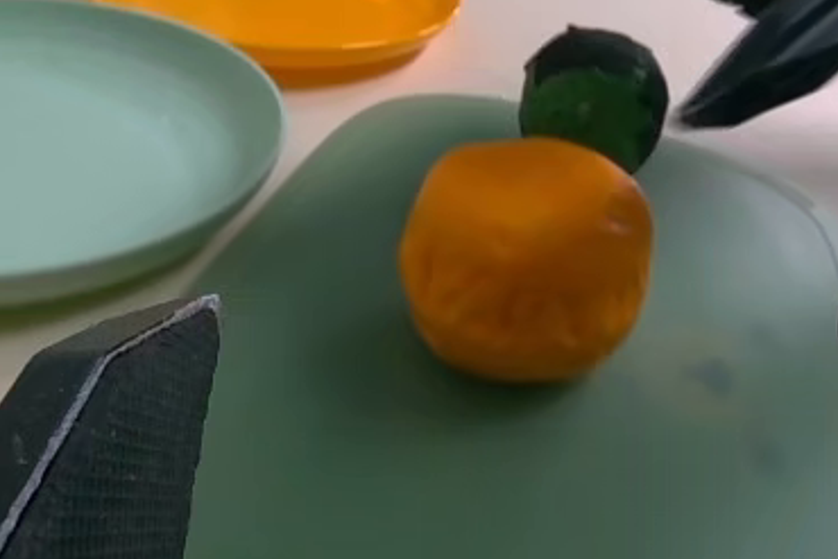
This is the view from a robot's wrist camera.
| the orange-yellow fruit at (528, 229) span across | 2.6 in |
